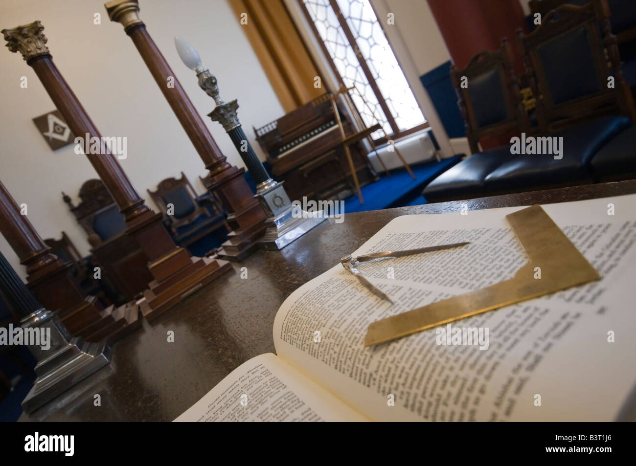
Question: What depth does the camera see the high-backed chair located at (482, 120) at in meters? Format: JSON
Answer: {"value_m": 2.69}

